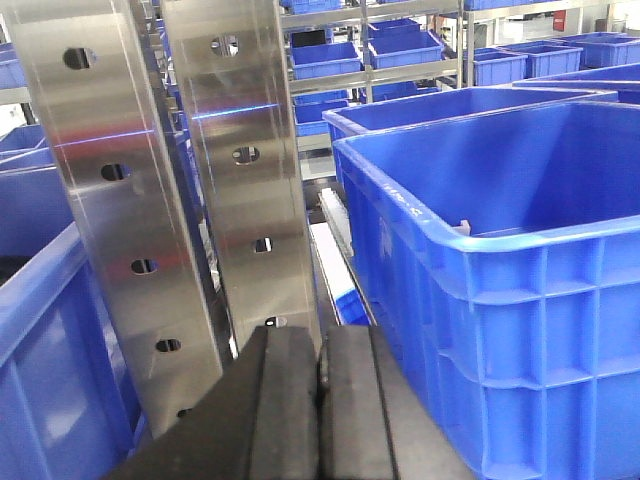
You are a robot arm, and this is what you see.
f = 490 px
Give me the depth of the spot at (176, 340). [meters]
The depth is 0.270 meters.
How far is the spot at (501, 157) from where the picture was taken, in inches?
25.0 inches, roughly.
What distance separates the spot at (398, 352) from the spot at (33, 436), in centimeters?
31.7 centimeters or so.
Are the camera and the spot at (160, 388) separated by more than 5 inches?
yes
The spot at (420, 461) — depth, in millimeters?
Maybe 70 millimeters.
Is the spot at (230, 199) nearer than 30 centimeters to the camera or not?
yes
